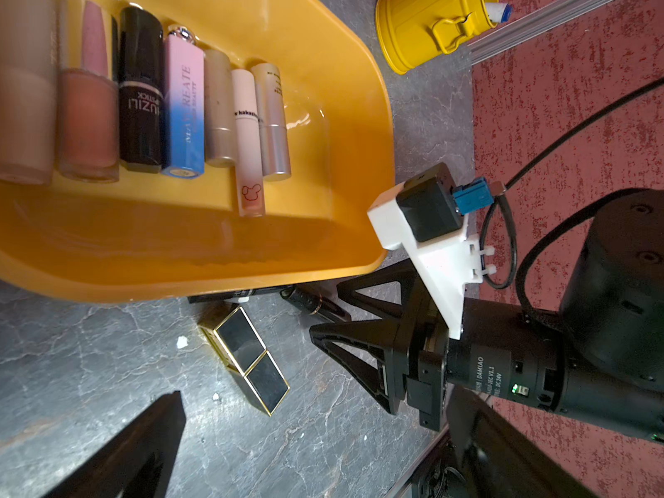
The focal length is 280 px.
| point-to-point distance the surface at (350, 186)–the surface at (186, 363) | 187 mm |
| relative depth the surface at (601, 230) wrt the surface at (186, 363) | -37 mm |
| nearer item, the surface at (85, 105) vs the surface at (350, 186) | the surface at (85, 105) |
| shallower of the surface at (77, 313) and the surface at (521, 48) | the surface at (77, 313) |
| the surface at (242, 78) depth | 185 mm |
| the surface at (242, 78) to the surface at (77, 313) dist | 162 mm |
